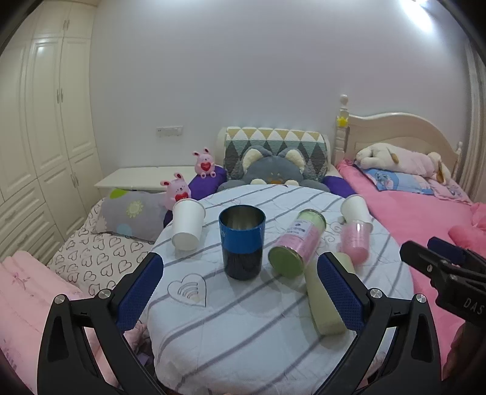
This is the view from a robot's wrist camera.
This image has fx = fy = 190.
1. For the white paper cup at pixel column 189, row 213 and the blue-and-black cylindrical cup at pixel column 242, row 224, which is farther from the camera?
The white paper cup
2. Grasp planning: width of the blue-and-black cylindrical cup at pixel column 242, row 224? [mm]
60mm
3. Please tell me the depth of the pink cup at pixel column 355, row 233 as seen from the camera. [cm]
29.7cm
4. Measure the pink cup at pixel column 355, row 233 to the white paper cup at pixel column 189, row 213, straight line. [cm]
32.2cm
